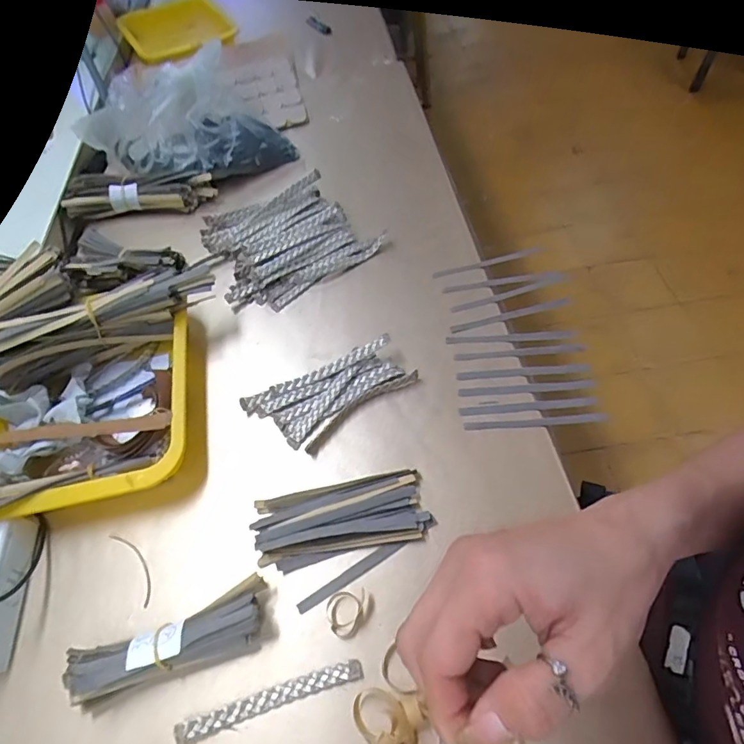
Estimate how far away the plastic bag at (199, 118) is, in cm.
70.5
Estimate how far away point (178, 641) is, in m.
0.362
